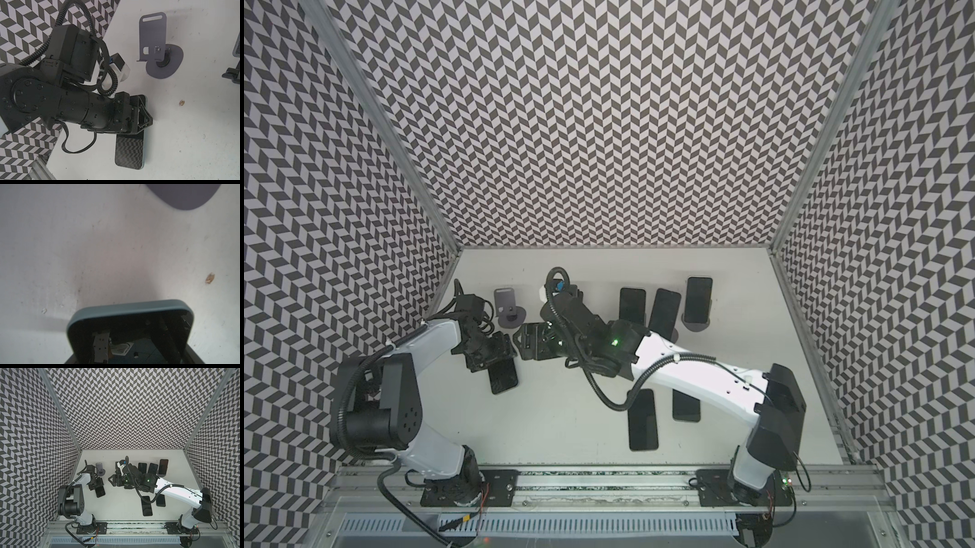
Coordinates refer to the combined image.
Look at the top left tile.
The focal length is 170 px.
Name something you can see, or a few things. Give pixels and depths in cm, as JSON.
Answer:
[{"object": "grey stand", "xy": [153, 35], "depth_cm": 35.2}]

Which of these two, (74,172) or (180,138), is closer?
(180,138)

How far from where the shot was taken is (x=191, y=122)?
0.332 metres

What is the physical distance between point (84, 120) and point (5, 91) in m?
0.123

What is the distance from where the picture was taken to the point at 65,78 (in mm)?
226

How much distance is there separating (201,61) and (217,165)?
192 millimetres

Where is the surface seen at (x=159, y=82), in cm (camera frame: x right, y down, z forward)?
(8.8, -1.3, 40.2)

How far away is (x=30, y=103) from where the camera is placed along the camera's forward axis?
173 millimetres

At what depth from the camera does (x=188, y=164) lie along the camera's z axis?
30.6cm

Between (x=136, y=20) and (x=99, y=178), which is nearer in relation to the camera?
(x=99, y=178)

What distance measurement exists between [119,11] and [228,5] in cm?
29.7

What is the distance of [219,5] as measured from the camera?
0.399 meters

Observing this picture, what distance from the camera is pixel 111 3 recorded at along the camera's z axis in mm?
622

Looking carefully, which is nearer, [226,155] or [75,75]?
[75,75]

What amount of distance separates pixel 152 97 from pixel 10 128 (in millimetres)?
304

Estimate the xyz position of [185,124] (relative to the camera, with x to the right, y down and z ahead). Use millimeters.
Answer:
(125, 65, 338)

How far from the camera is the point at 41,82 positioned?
184 millimetres

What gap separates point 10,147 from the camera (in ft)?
1.484
